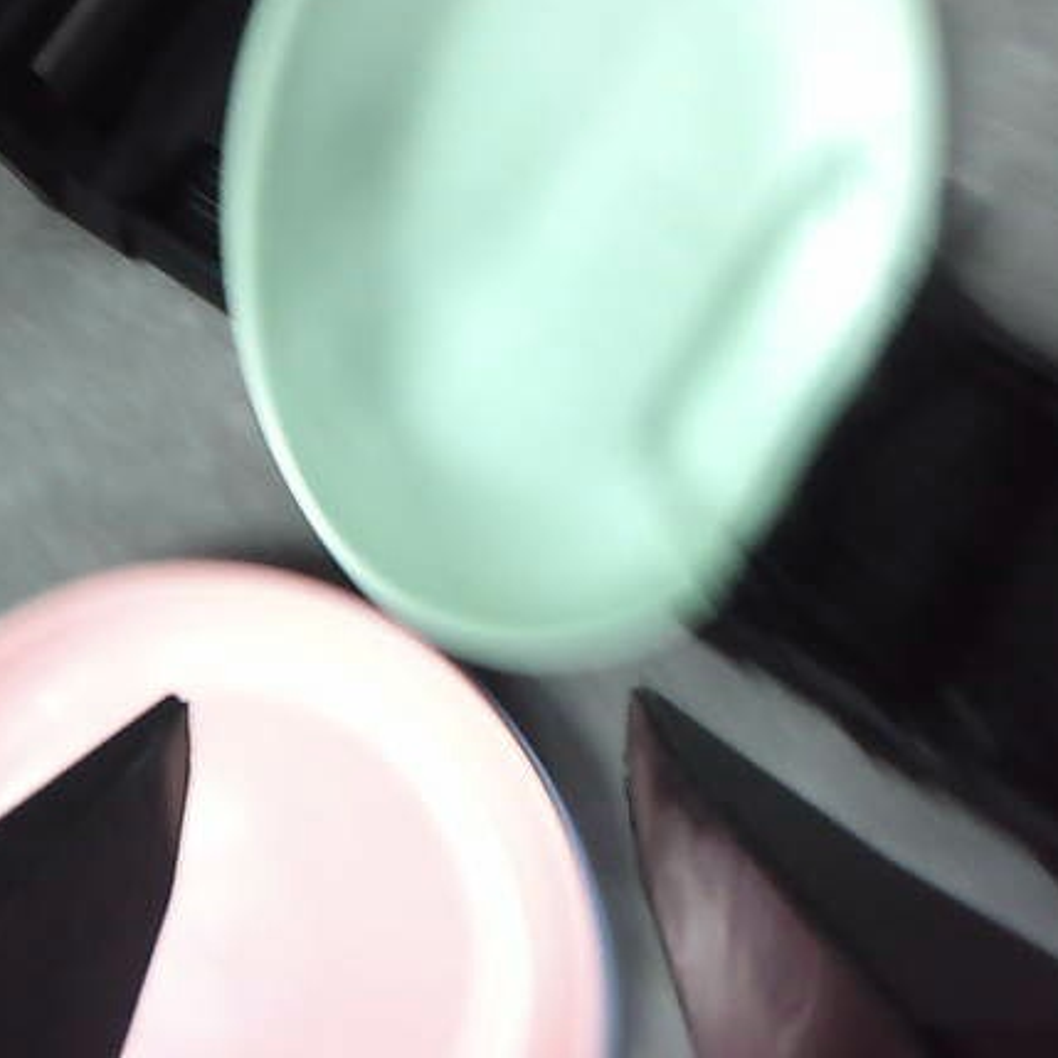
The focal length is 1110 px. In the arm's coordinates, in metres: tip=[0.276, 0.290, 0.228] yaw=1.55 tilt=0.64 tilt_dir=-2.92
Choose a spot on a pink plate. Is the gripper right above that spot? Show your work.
Pink plate: at (385, 898)
Going straight down, the gripper lands at: (509, 738)
Error right in the image ≈ -0.035 m
Error up in the image ≈ -0.043 m
Image right, in the arm's axes = (cos(yaw), sin(yaw)) = (cos(1.55), sin(1.55)) = (0.021, 1.000)
Image up, in the arm's axes = (-sin(yaw), cos(yaw)) = (-1.000, 0.021)
Move = error right × image right + error up × image up = -0.035 × (0.021, 1.000) + (-0.043) × (-1.000, 0.021) = (0.042, -0.036) m
New position = tip + move = (0.276, 0.290) + (0.042, -0.036) = (0.318, 0.254) m
Distance to move = √(0.042² + (-0.036)²) = 0.055 m
Lined up (within 0.02 m)? 0.055 ≥ 0.02, so no
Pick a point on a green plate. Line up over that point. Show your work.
Green plate: at (583, 159)
Going straight down, the gripper lands at: (509, 738)
Error right in the image ≈ 0.022 m
Error up in the image ≈ 0.136 m
Image right, in the arm's axes = (cos(yaw), sin(yaw)) = (cos(1.55), sin(1.55)) = (0.021, 1.000)
Image up, in the arm's axes = (-sin(yaw), cos(yaw)) = (-1.000, 0.021)
Move = error right × image right + error up × image up = 0.022 × (0.021, 1.000) + 0.136 × (-1.000, 0.021) = (-0.136, 0.025) m
New position = tip + move = (0.276, 0.290) + (-0.136, 0.025) = (0.140, 0.315) m
Distance to move = √((-0.136)² + 0.025²) = 0.138 m
Lined up before the move (within 0.02 m)? 0.138 ≥ 0.02, so no
